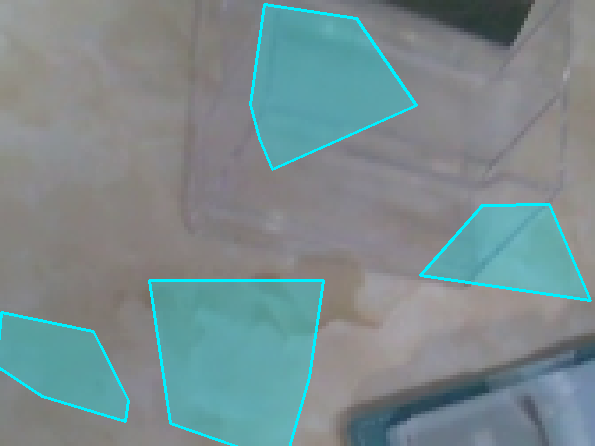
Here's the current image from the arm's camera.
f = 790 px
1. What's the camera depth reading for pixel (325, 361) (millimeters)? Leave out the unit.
240
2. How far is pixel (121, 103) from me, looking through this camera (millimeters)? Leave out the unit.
236
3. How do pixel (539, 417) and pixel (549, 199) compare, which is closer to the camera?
pixel (539, 417)
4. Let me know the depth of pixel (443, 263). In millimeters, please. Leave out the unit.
277
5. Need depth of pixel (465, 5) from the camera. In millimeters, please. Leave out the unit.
261
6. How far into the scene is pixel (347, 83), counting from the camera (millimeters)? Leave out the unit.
283
